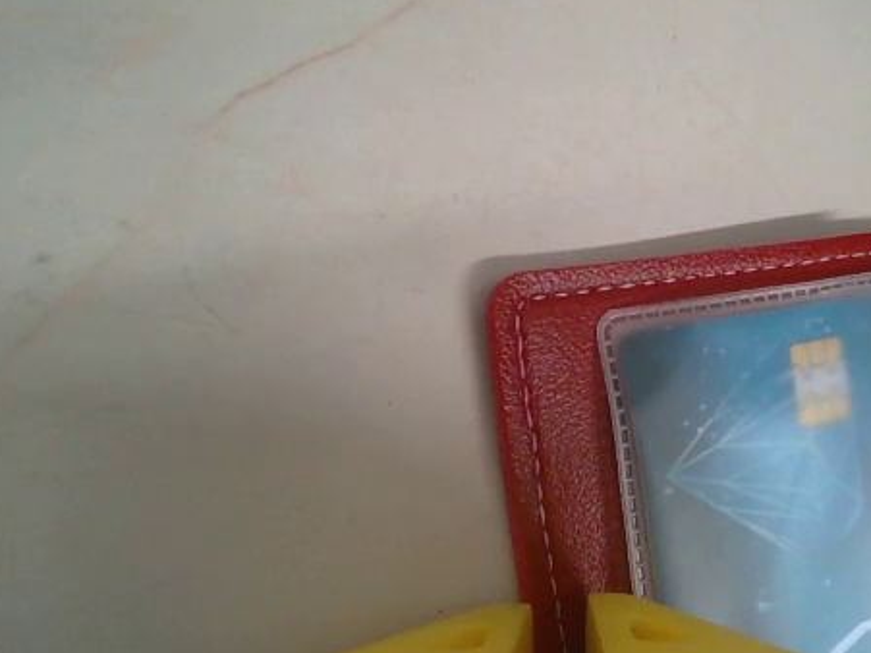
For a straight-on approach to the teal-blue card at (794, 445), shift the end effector 0.032 m to the right and 0.016 m up.
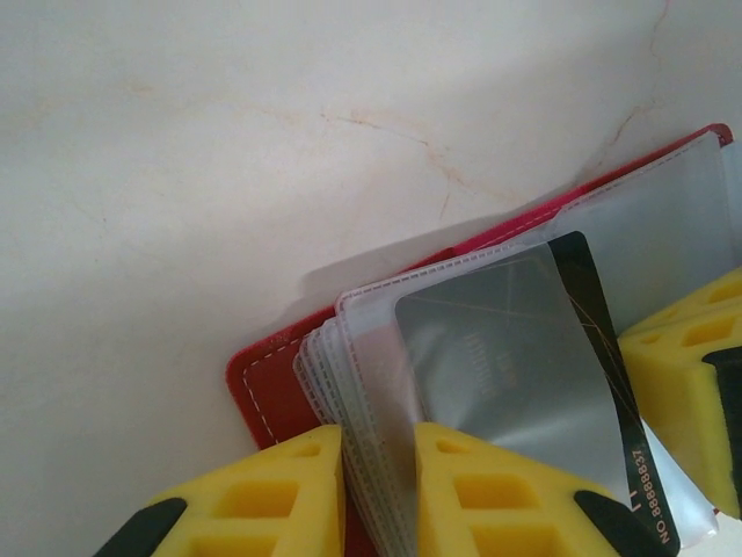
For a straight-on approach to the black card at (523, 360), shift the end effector 0.031 m to the right and 0.014 m up.
